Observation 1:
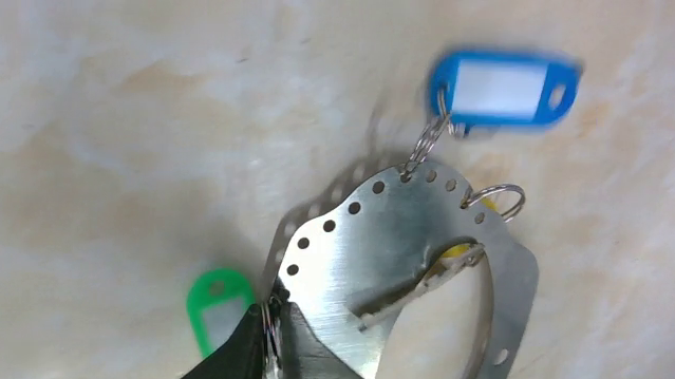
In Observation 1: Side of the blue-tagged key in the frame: right.
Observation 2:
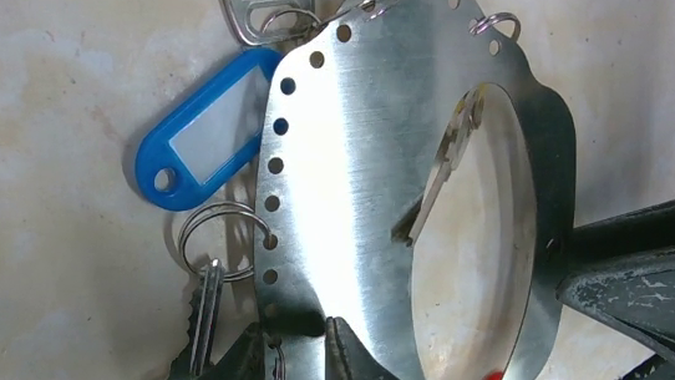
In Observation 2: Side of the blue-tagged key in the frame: left.
